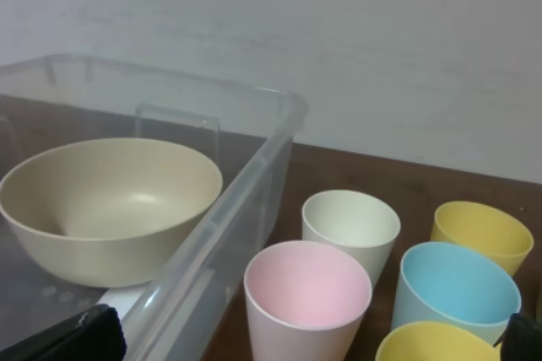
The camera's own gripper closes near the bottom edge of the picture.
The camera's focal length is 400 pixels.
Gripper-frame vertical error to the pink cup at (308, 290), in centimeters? In the gripper's own frame, the vertical correction needed to align with the pink cup at (308, 290) is 10.7 centimeters down.
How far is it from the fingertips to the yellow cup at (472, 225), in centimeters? Roughly 29.6 centimeters.
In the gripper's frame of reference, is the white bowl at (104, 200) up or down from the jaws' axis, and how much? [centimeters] Move the gripper 8.8 centimeters down.
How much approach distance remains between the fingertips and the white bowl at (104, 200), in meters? 0.268 meters or so.
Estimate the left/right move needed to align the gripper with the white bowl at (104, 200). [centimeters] From here, 19.4 centimeters to the left.
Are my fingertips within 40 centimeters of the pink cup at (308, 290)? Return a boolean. true
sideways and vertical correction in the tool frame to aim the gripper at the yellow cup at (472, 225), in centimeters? Shift 14.5 centimeters to the right and 9.7 centimeters down.
